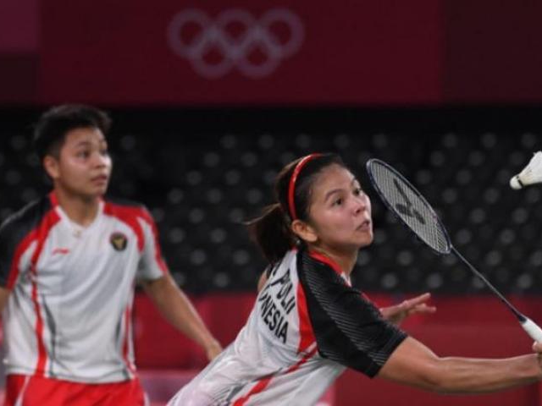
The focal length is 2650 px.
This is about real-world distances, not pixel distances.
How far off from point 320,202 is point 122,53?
9.53m

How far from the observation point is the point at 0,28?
14267 millimetres

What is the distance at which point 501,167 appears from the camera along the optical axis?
48.6ft

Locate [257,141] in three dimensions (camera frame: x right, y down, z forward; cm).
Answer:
(-7, -35, 1505)

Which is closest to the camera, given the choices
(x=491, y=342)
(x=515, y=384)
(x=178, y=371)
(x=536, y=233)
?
(x=515, y=384)

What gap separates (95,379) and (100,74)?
25.5ft

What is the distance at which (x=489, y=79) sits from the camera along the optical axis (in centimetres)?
1429

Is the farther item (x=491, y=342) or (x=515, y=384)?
(x=491, y=342)

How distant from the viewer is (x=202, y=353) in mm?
10938

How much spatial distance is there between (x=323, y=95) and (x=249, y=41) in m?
0.50

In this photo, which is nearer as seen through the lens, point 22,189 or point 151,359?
point 151,359

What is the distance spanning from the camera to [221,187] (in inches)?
588

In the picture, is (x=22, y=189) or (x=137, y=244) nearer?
(x=137, y=244)

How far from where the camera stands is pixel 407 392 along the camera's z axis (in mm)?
8250

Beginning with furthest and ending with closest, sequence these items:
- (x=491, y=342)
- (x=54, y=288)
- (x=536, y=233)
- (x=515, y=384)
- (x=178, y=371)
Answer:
(x=536, y=233), (x=178, y=371), (x=491, y=342), (x=54, y=288), (x=515, y=384)

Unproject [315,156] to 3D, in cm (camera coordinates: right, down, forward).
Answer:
(9, -9, 525)

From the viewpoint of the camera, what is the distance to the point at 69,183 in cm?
702

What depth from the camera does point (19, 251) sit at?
22.4ft

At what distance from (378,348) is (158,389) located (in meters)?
5.07

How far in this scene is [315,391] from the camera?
5.18 metres

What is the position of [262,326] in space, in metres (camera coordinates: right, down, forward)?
(-0.02, 0.24, 5.22)

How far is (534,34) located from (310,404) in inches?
365

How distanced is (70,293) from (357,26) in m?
7.50
